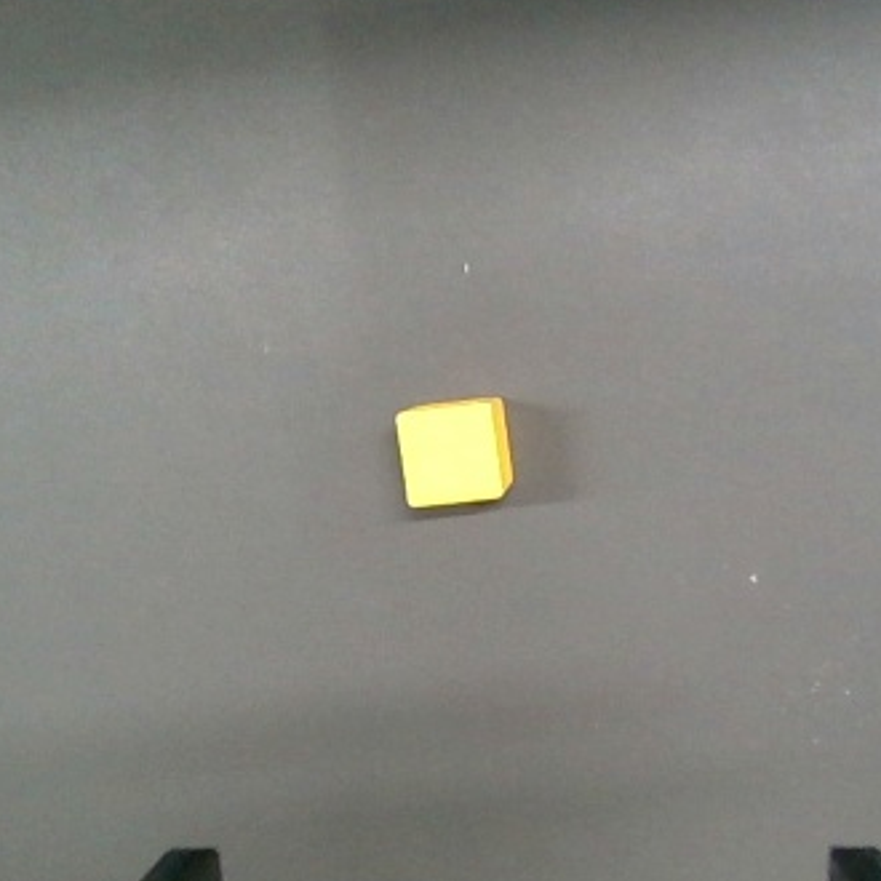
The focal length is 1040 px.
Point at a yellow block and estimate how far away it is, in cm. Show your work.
Location: (455, 460)
Edges: (403, 459), (509, 446)
Span in the image = √((509 - 403)² + (459 - 446)²) = 107 px
Physical span ≈ 5.5 cm
Distance from the camera = focal length × physical span / span in the image = 1040 × 5.5 / 107 = 53.5 cm
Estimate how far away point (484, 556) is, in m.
0.593
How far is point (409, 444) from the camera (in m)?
0.535
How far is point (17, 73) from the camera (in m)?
0.566
